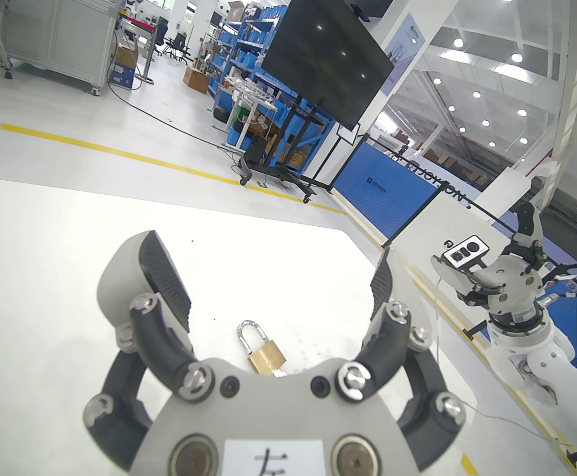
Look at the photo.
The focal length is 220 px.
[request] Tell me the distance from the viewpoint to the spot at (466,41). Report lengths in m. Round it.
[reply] Estimated at 3.25 m.
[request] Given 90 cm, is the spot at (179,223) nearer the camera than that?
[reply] yep
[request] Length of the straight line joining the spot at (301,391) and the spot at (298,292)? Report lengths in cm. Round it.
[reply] Around 35 cm.
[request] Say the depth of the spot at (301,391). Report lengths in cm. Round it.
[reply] The spot at (301,391) sits about 6 cm away.
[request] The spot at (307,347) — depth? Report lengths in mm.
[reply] It's roughly 325 mm from the lens.
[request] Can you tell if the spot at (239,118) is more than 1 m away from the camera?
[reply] yep
